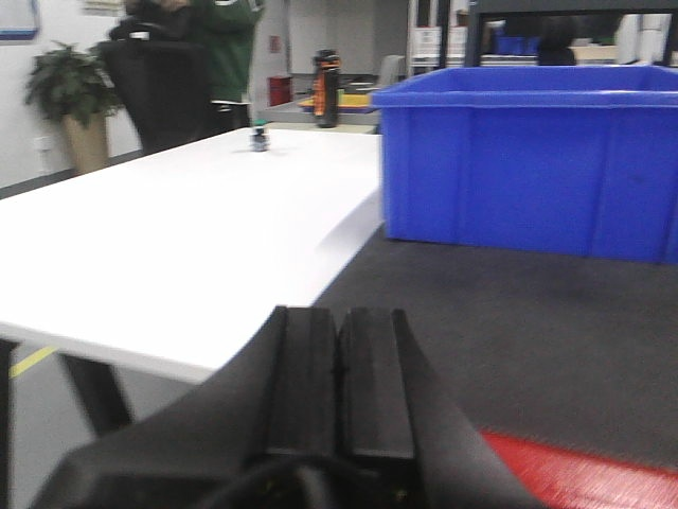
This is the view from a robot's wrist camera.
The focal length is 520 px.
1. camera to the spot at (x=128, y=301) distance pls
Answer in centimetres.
54.1 centimetres, roughly.
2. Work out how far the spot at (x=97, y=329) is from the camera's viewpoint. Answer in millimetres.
Around 491 millimetres.
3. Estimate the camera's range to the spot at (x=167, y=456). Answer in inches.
The spot at (x=167, y=456) sits about 2.5 inches away.
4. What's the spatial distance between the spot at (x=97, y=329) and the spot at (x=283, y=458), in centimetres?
Roughly 47.2 centimetres in a straight line.
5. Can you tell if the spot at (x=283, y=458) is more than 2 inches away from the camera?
Yes.
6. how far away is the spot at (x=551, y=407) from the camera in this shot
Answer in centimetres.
The camera is 34.0 centimetres from the spot at (x=551, y=407).
